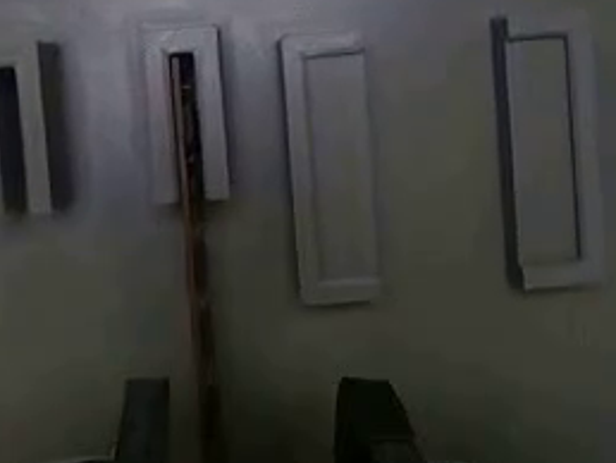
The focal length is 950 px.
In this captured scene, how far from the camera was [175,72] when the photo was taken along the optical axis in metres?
0.18

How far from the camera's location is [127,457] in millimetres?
123

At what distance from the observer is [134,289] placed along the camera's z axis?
212mm

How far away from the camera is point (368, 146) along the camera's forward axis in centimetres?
20.6

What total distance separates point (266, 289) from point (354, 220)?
26mm

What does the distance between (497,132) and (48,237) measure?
10.2 cm

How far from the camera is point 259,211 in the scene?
211 millimetres

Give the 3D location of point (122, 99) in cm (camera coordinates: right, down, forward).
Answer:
(-4.1, -2.9, 20.3)

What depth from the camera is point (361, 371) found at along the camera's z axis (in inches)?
8.66

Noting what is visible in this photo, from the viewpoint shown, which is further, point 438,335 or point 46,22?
point 438,335

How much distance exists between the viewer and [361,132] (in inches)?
8.04

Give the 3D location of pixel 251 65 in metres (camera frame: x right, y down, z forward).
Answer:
(-0.012, -0.036, 0.204)

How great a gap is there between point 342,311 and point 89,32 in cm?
8.4

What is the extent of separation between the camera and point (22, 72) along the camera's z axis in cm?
18.2

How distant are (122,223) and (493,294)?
0.275 feet

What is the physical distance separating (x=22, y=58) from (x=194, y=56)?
1.36 inches

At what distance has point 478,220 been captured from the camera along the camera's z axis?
21.6 centimetres

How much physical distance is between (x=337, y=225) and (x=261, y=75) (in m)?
0.04

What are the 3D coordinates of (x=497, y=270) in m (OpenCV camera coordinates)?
(0.041, 0.008, 0.218)
